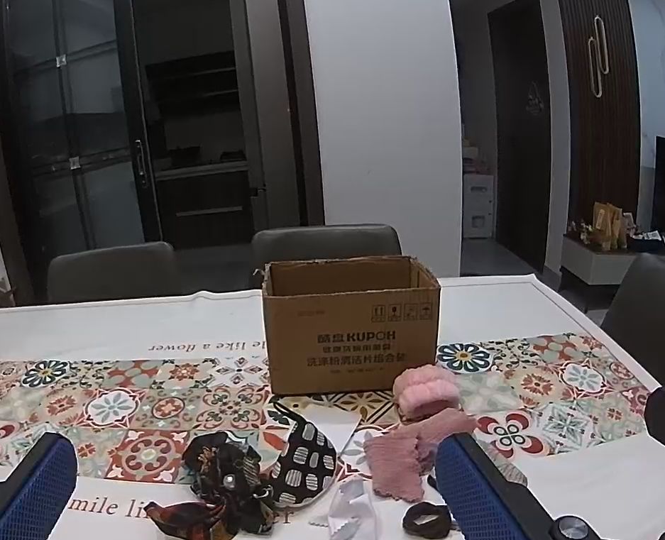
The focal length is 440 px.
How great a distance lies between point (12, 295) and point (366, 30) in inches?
80.53

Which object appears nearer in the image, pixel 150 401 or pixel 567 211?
pixel 150 401

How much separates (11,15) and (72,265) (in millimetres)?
1573

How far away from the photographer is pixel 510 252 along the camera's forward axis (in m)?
3.604

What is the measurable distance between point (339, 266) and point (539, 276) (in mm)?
2804

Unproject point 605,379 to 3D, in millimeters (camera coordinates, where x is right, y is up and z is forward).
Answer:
(446, -158, 584)

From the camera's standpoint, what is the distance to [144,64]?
3.312 metres

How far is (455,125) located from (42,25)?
1.900m

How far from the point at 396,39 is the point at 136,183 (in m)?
1.253

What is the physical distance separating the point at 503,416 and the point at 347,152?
134.9cm

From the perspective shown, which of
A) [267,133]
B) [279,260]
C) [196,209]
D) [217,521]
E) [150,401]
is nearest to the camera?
[217,521]

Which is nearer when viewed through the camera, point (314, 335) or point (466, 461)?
point (466, 461)

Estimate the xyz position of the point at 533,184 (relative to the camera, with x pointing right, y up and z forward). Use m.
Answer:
(1.593, 0.690, 3.138)

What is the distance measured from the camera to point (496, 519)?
7.9cm

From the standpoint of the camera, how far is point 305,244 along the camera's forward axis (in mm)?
1052

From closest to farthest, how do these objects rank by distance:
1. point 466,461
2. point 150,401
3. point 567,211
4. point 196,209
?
point 466,461, point 150,401, point 567,211, point 196,209

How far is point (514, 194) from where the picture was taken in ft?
11.378

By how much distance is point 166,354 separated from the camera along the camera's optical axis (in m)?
0.712

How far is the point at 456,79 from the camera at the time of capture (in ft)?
5.319

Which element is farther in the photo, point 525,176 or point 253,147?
point 525,176

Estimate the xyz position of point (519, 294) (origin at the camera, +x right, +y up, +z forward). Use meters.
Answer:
(0.418, -0.046, 0.906)

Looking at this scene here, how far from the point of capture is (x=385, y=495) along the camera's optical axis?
41.4cm

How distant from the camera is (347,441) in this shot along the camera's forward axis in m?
0.497
